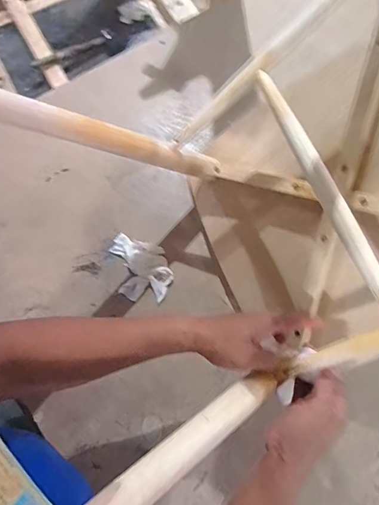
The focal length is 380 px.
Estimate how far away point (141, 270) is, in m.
0.703
